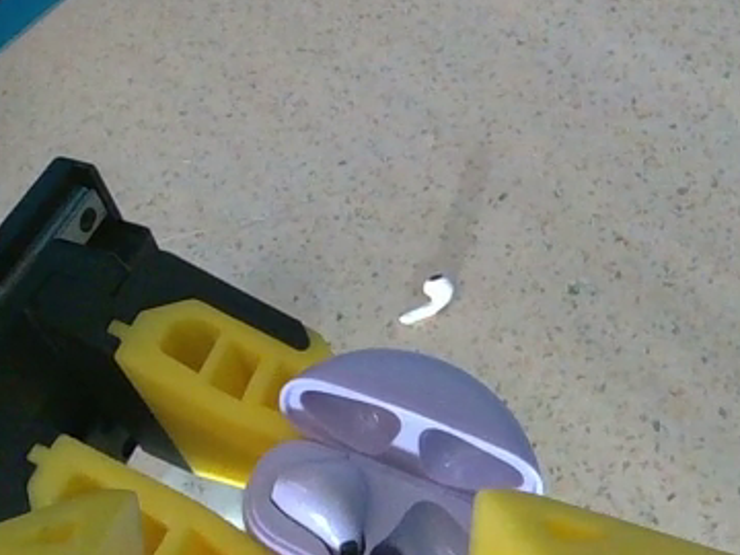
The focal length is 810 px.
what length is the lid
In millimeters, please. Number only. 43
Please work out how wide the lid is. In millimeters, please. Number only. 22
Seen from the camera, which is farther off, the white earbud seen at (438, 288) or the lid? white earbud
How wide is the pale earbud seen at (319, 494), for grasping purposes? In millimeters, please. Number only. 16
